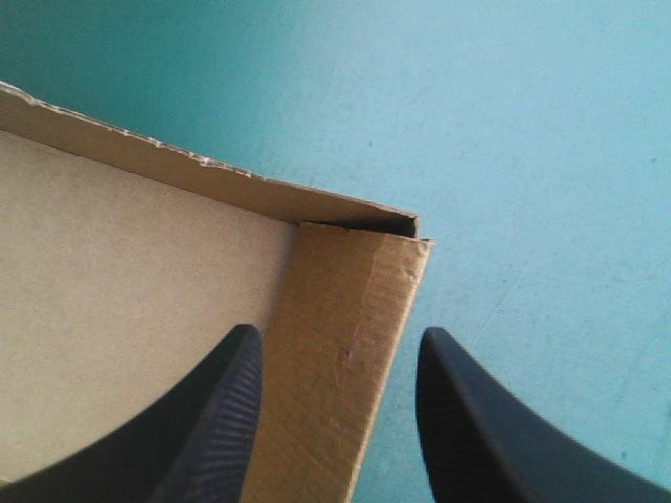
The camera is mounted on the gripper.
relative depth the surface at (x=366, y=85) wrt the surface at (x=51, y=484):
249 millimetres
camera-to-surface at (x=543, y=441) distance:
75 millimetres
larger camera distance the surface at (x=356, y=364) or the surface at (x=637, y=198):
the surface at (x=637, y=198)
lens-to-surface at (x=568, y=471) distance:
67 millimetres
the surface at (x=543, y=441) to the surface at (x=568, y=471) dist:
8 millimetres
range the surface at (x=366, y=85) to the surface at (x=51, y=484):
278 millimetres
